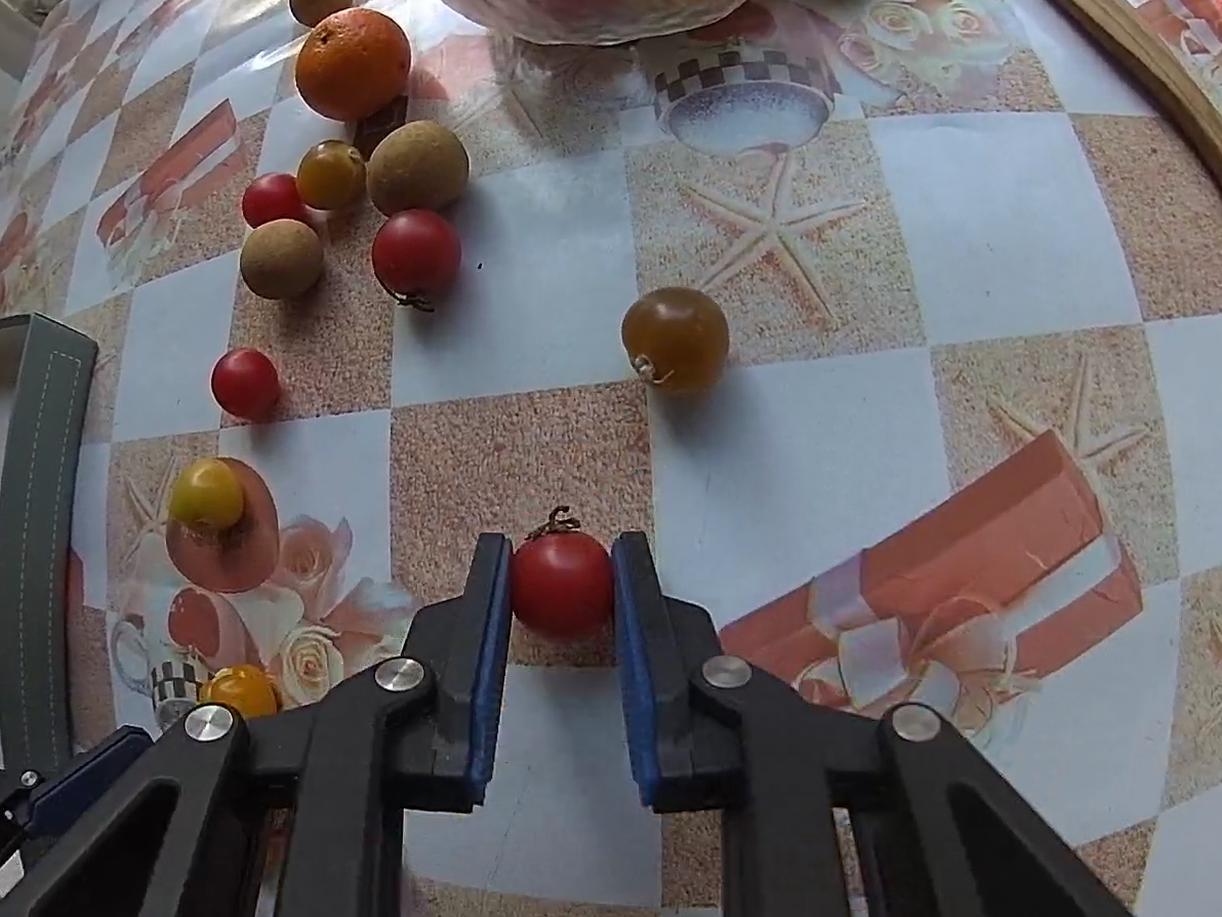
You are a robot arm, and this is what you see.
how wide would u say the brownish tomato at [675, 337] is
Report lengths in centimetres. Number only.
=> 2.1
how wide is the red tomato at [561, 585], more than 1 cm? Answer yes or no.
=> yes
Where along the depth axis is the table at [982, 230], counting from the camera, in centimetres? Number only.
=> 12.4
